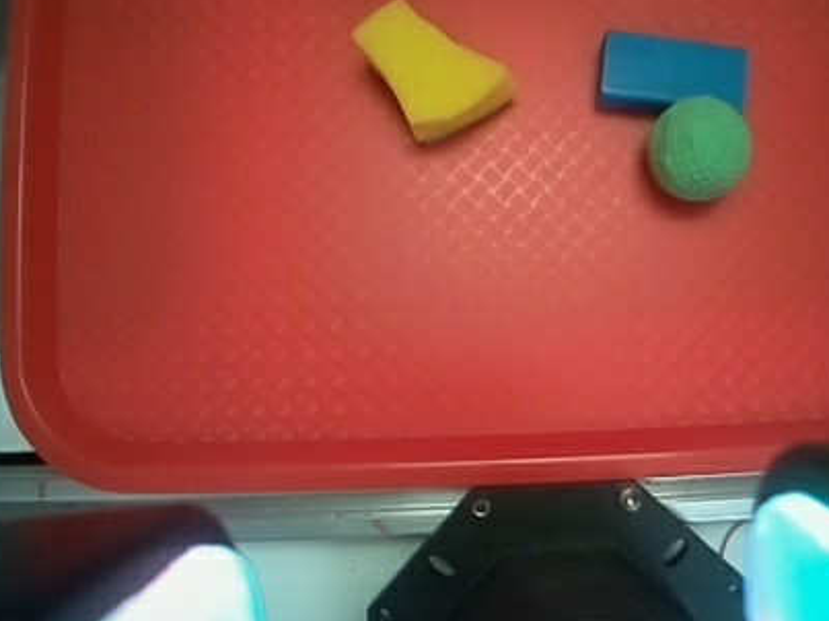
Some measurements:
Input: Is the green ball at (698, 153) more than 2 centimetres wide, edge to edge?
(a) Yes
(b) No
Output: (a)
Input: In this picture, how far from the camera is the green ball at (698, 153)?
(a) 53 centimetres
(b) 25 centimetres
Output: (b)
